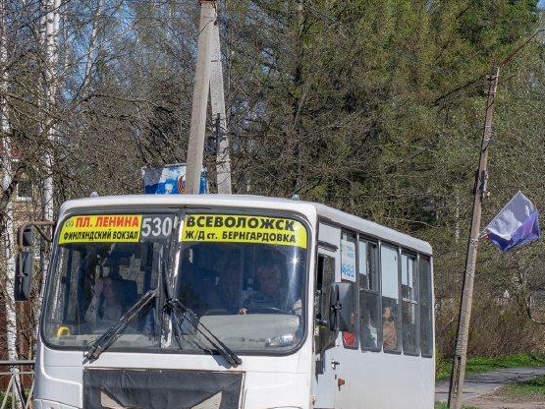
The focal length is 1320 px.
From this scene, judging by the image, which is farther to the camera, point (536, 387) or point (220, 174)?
point (536, 387)

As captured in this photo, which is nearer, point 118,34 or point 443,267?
point 118,34

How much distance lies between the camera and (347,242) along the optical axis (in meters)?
13.0

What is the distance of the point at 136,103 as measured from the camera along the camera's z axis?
23168 millimetres

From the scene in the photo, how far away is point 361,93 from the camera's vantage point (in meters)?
35.7

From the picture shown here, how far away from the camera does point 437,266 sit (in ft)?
131

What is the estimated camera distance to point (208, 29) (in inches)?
707

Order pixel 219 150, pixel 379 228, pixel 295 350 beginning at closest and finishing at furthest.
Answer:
pixel 295 350
pixel 379 228
pixel 219 150

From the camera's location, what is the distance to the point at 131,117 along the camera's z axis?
75.3ft

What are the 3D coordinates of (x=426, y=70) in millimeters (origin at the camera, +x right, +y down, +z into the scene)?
(4514, -3938, 39067)

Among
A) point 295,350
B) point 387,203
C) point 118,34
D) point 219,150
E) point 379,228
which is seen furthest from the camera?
point 387,203

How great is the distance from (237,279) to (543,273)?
3235 cm

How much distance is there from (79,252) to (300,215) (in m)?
2.04

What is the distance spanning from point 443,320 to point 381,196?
1042 centimetres

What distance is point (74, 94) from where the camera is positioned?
23019 millimetres

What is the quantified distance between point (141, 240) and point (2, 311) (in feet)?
40.5

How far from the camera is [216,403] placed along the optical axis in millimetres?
11094

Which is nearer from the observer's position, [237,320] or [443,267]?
[237,320]

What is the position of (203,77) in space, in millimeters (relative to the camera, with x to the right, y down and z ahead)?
(-936, -1730, 17906)

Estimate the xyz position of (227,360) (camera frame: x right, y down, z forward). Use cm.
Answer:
(-38, 131, 1114)

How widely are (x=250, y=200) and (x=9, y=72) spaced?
8675 mm

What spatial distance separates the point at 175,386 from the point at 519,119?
30.7 m

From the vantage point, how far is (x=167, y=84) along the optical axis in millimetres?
28946
